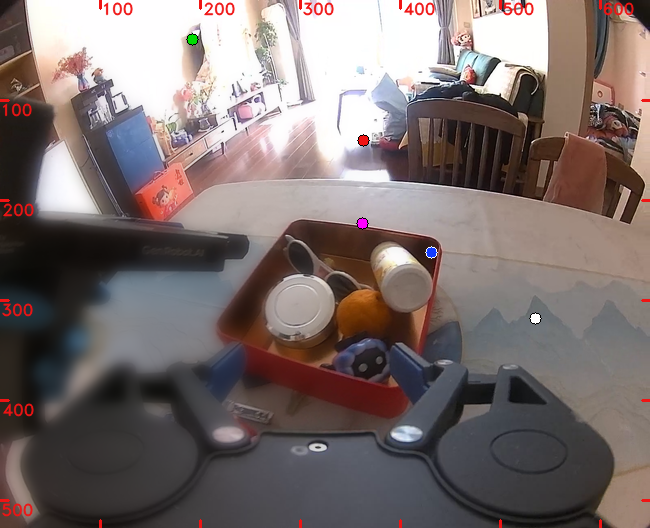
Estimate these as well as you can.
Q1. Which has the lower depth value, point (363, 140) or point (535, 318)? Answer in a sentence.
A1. From the camera's viewpoint, the closer of point (363, 140) and point (535, 318) is point (535, 318).

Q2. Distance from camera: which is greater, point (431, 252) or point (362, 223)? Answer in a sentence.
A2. In this photo, of point (431, 252) and point (362, 223), the more distant one is point (362, 223).

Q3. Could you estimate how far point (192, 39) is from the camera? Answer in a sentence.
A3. The z-distance from the camera to point (192, 39) is 2.338 m.

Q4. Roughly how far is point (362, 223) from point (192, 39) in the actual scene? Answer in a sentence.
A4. The direct distance between point (362, 223) and point (192, 39) works out to 3.501 m.

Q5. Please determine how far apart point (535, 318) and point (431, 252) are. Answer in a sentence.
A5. distance from point (535, 318) to point (431, 252) is roughly 0.148 m

